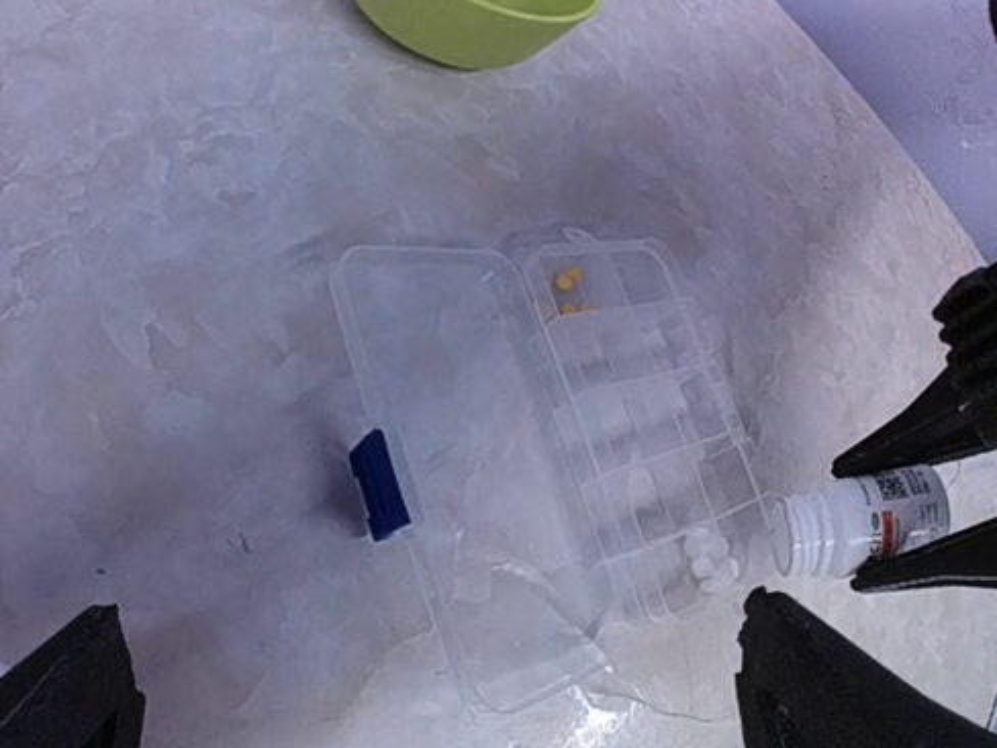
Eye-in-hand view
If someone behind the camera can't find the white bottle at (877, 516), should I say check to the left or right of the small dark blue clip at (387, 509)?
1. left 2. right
2. right

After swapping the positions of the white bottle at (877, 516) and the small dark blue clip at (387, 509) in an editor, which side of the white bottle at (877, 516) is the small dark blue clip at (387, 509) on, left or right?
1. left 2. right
2. right

